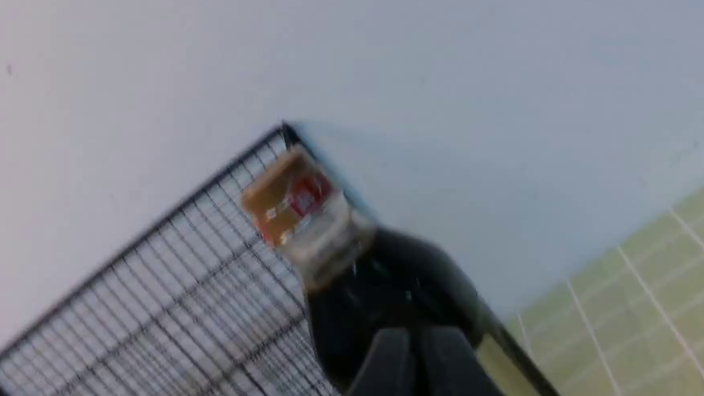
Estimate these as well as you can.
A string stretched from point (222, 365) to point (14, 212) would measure 21.6 cm.
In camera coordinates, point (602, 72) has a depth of 56.2 cm.
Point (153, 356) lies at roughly 65.5 cm from the camera.
